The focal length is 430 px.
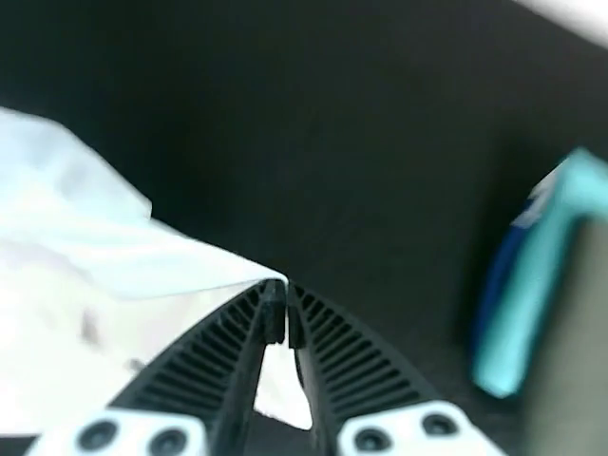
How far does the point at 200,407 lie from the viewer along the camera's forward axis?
84mm

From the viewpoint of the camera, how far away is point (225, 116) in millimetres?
277

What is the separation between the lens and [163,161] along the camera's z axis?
0.891ft

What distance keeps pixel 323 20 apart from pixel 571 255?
210 millimetres

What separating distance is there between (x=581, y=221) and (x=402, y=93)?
0.439 ft

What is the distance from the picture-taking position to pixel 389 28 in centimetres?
29.1

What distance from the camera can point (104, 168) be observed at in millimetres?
257

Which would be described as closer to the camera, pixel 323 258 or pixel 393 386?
pixel 393 386

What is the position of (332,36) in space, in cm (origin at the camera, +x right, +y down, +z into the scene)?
(1.2, -12.8, 28.7)

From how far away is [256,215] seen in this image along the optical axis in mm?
274

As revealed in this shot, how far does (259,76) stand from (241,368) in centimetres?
22.8

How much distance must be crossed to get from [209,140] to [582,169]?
22.0 cm

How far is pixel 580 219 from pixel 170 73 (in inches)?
10.14

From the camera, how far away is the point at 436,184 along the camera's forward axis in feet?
0.94

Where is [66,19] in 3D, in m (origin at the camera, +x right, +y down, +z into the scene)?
(-0.159, -0.134, 0.274)

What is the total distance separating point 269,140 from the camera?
278mm

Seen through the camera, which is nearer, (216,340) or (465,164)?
(216,340)

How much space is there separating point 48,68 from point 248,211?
15.4 cm

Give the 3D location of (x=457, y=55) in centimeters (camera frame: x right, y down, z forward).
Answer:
(9.7, -11.7, 29.2)

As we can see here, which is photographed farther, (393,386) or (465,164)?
(465,164)

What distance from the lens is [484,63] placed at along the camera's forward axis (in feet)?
0.96
